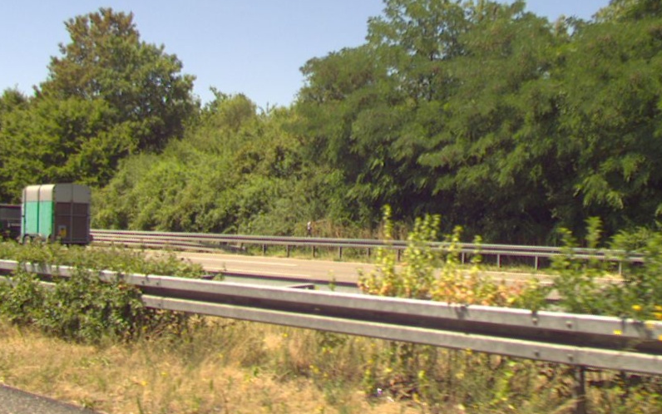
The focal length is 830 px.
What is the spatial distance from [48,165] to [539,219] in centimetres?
3328

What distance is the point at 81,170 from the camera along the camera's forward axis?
4944 centimetres

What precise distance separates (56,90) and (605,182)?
41045 millimetres

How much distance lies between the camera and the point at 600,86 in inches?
1036

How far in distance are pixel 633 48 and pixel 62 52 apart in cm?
4199

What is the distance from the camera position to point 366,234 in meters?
33.4

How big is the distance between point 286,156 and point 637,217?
1810 cm

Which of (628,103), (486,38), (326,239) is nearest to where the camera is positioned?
(628,103)

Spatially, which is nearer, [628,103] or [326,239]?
[628,103]

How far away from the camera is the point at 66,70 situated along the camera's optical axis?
183 feet

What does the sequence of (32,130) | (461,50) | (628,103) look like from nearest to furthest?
1. (628,103)
2. (461,50)
3. (32,130)

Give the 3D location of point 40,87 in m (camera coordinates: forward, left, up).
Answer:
(56.37, 20.09, 8.04)

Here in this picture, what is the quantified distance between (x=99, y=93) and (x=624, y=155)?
4185 centimetres

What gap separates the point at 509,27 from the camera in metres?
30.7

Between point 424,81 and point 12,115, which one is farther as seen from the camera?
point 12,115

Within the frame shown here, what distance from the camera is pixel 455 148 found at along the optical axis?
2877 cm

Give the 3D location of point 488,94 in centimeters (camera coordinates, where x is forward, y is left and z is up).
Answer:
(2792, -526, 368)

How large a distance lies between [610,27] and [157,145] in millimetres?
34299

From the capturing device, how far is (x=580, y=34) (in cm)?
2717

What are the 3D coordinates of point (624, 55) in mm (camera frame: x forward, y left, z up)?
(26417, -9244, 4667)

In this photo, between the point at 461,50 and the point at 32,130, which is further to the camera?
the point at 32,130

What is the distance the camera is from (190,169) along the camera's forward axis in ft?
141

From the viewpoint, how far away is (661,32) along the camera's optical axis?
90.1 ft
